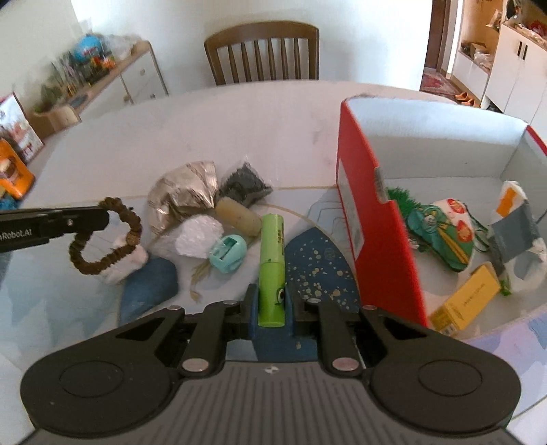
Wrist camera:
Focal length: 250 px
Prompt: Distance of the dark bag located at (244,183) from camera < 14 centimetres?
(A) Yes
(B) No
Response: (B) No

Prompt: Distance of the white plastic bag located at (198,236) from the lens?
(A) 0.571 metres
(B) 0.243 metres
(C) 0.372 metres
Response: (B) 0.243 metres

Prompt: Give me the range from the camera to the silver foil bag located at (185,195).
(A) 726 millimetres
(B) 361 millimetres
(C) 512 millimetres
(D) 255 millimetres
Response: (D) 255 millimetres

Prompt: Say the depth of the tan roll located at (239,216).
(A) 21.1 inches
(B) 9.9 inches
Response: (B) 9.9 inches

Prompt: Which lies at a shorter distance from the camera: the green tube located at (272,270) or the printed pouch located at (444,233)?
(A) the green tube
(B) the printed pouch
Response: (A) the green tube

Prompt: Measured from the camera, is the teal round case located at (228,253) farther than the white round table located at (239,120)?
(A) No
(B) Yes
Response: (A) No

